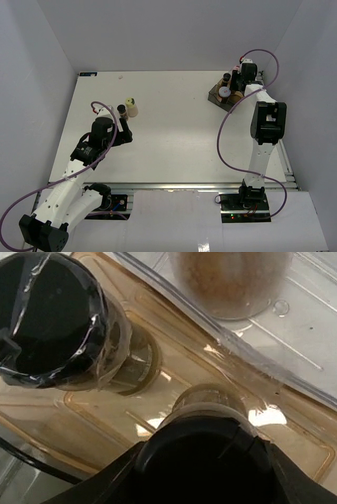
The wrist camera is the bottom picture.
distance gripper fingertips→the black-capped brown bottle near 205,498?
The black-capped brown bottle near 205,498 is 36 millimeters away.

